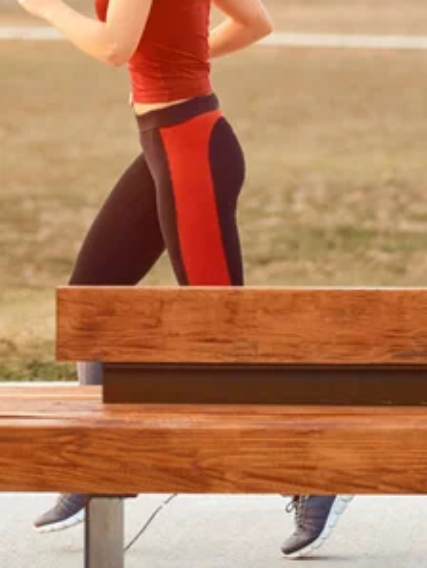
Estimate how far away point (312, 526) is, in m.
8.241
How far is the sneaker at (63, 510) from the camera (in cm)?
844.0
